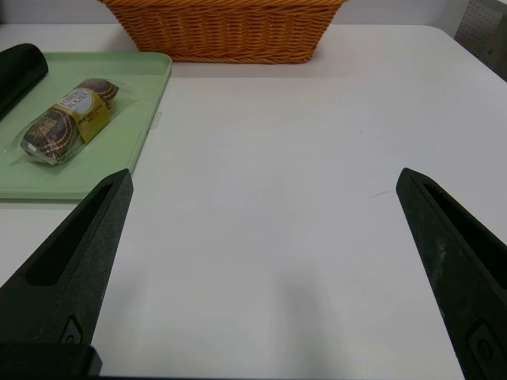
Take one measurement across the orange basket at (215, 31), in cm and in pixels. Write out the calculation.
Actual size ≈ 23.9 cm
Edges: (127, 31), (324, 31)
Size in the image = 324 - 127 = 197 px
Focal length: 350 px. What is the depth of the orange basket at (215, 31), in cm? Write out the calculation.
Distance = focal length * actual size / size in the image = 350 * 23.9 / 197 = 42.5 cm
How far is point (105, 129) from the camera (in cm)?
33.8
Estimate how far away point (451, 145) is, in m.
0.317
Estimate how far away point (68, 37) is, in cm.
53.5
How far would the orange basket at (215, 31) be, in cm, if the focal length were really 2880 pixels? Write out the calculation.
Distance = focal length * actual size / size in the image = 2880 * 23.9 / 197 = 349.4 cm
